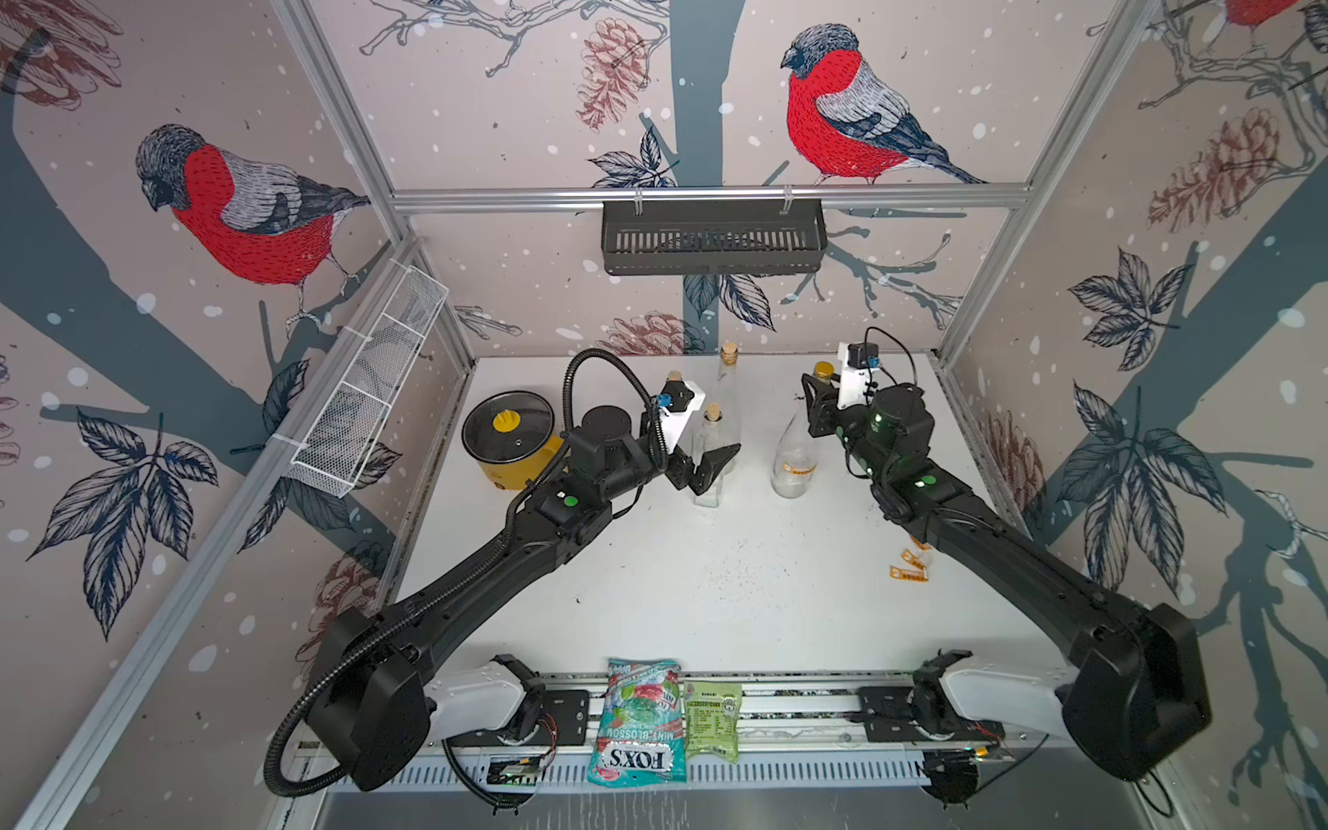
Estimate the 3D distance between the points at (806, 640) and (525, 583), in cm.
51.3
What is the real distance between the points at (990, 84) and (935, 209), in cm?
21.8
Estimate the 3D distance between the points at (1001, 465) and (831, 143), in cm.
74.4
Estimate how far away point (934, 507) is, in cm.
56.2
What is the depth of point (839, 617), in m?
0.85
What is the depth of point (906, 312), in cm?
118.6
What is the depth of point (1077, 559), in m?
0.86
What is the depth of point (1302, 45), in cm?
51.1
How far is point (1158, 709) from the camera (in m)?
0.42
